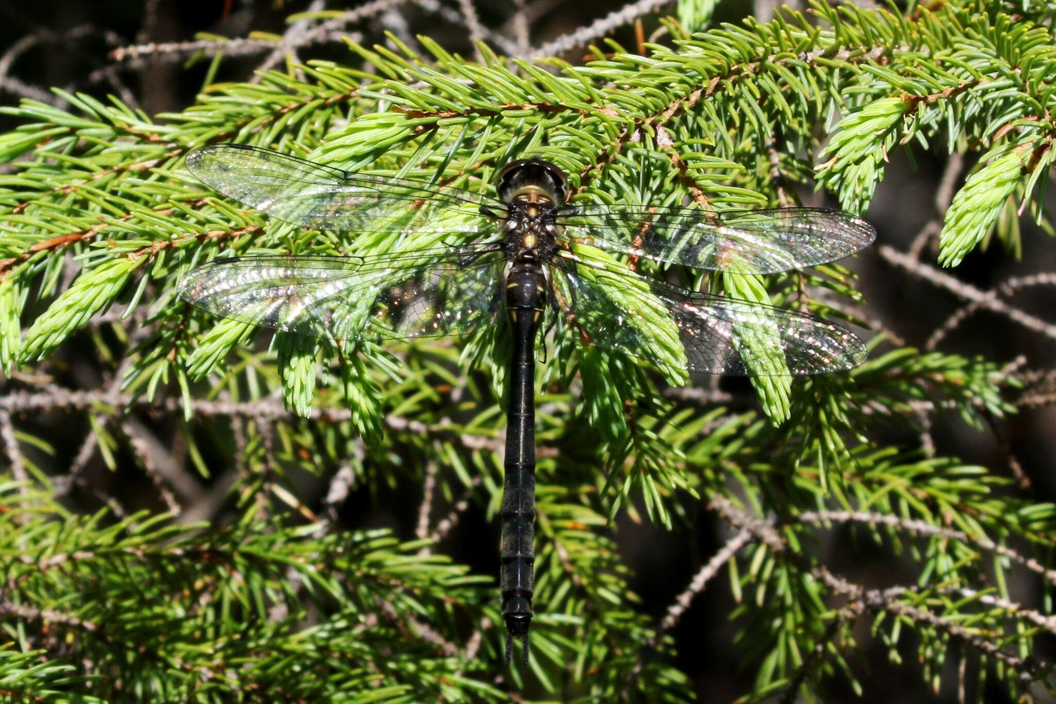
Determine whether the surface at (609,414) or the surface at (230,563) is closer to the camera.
The surface at (609,414) is nearer the lens.

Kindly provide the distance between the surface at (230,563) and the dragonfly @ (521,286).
Roughly 4.5 centimetres.

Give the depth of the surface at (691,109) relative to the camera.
10.4 centimetres.

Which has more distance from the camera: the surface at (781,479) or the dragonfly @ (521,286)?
Looks like the surface at (781,479).

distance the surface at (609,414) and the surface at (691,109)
About 2.9 centimetres apart.

